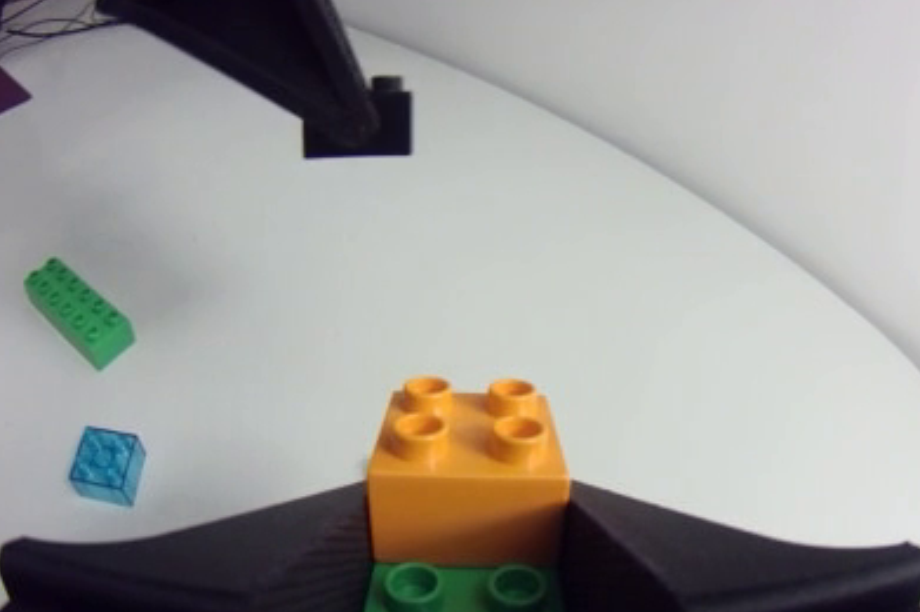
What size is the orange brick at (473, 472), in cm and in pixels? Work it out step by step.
Physical span ≈ 3.2 cm
Endpoints: (370, 467), (568, 478)
Span in pixels = √((568 - 370)² + (478 - 467)²) = 198 px
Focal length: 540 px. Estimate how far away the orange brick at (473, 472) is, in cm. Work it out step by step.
Depth = focal length · physical span / span in pixels = 540 · 3.2 / 198 = 8.7 cm
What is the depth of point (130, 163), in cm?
39.1
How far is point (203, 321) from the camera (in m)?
0.301
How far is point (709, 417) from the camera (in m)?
0.357
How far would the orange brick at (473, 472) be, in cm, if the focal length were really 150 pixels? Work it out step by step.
Depth = focal length · physical span / span in pixels = 150 · 3.2 / 198 = 2.4 cm
